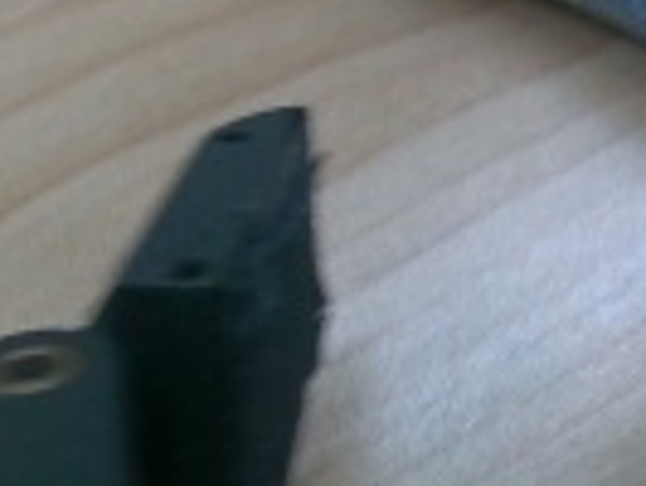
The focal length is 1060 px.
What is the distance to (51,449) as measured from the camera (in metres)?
0.069

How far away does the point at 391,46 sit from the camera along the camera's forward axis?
0.153m

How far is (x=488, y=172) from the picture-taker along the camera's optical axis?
0.144 metres

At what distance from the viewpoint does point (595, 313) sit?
13.5cm

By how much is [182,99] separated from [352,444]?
55 millimetres

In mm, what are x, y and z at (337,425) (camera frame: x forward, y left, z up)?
(131, -2, -22)

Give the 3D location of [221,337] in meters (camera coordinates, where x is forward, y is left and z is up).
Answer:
(0.079, 0.007, -0.007)

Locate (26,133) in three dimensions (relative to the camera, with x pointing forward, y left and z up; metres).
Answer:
(0.151, 0.040, 0.015)

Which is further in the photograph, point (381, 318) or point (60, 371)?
point (381, 318)

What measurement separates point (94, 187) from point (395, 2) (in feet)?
0.167

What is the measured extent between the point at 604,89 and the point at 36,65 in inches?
3.20

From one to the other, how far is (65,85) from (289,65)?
0.031m

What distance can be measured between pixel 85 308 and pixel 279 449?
0.190 feet

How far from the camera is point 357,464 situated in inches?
5.09

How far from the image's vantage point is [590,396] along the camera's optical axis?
0.130 meters

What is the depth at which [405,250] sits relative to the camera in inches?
5.51

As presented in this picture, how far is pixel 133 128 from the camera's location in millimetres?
150

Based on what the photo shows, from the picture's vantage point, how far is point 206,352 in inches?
3.12

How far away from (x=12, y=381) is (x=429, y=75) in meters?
0.089
